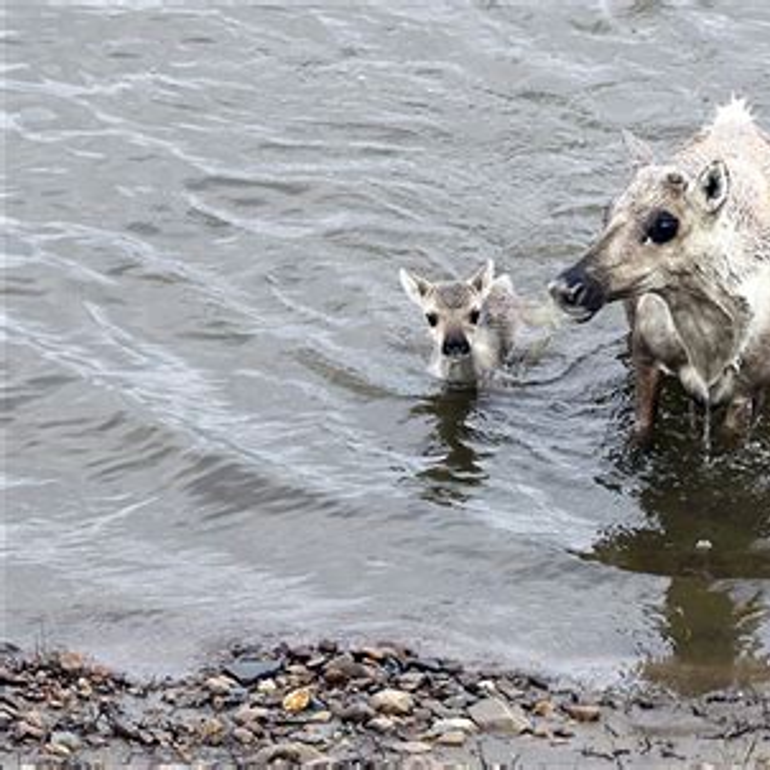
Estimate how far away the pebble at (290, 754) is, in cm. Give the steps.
Edge pixels: (250, 757), (322, 757)
Real size ≈ 25.0 cm
Apparent size = 322 - 250 = 72 px
Focal length ≈ 4460 px
Depth = focal length * real size / apparent size = 4460 * 25.0 / 72 = 1548.6 cm
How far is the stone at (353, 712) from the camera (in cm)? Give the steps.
Edge pixels: (336, 710), (375, 715)
Real size ≈ 14.4 cm
Apparent size = sqrt((375 - 336)^2 + (715 - 710)^2) = 39 px
Depth = focal length * real size / apparent size = 4460 * 14.4 / 39 = 1646.8 cm
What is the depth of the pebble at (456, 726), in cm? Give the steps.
Edge pixels: (431, 726), (477, 726)
Real size ≈ 16.4 cm
Apparent size = 477 - 431 = 46 px
Depth = focal length * real size / apparent size = 4460 * 16.4 / 46 = 1590.1 cm
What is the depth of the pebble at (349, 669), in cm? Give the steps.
Edge pixels: (323, 677), (364, 665)
Real size ≈ 16.5 cm
Apparent size = sqrt((364 - 323)^2 + (677 - 665)^2) = 43 px
Depth = focal length * real size / apparent size = 4460 * 16.5 / 43 = 1711.4 cm
